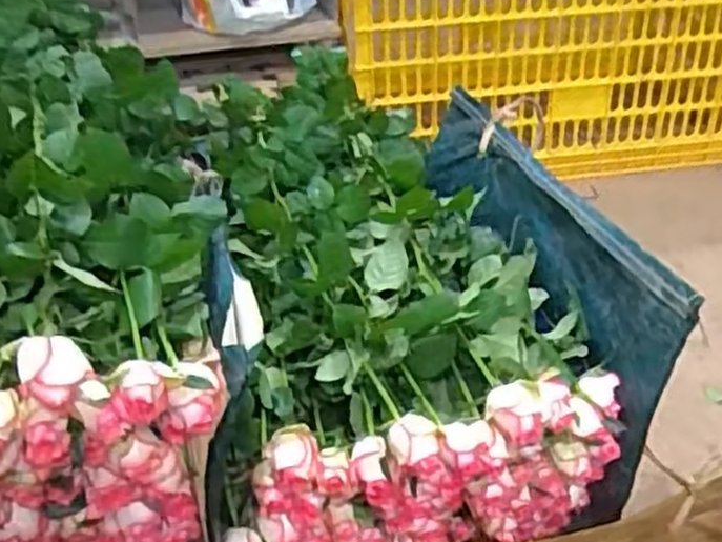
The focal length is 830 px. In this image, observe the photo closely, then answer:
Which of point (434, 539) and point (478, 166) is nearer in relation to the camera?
point (434, 539)

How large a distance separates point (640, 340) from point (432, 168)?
1.735ft

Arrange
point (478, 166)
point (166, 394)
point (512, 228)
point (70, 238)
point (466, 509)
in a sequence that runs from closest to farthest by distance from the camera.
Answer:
point (166, 394) < point (70, 238) < point (466, 509) < point (512, 228) < point (478, 166)

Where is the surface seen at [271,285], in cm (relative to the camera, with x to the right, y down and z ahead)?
(-10.3, 1.7, 95.1)

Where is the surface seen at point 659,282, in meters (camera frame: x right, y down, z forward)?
(0.274, 0.011, 0.753)

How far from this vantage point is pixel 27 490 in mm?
624

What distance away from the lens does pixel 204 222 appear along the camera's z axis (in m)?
0.776

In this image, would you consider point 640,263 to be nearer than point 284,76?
Yes

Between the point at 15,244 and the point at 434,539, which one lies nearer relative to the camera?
the point at 15,244

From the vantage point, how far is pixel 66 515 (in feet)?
2.115

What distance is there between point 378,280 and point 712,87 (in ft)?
4.795

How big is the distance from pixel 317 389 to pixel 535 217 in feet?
1.059

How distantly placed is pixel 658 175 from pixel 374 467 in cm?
148.6

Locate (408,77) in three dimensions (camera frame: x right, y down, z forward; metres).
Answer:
(0.118, -0.482, 2.070)

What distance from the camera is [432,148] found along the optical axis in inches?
48.52

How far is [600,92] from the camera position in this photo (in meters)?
1.924

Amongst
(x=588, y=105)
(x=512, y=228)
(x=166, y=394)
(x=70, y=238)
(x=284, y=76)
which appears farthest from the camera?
(x=588, y=105)

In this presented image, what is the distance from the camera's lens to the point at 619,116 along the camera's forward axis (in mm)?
1951

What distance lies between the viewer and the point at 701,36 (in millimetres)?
1913

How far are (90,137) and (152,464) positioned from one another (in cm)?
31.3

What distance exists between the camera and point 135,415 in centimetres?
57.5

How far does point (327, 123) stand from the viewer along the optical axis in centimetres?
111.1

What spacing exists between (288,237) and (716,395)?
0.713 metres
